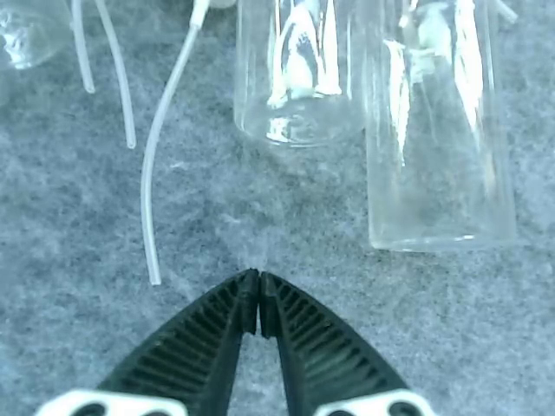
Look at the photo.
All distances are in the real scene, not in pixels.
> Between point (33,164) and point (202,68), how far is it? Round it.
Best guess: 7 cm.
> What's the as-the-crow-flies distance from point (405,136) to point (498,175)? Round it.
That's roughly 4 cm.
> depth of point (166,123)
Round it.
Roughly 14 cm from the viewpoint.
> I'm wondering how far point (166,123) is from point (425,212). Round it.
Around 10 cm, point to point.
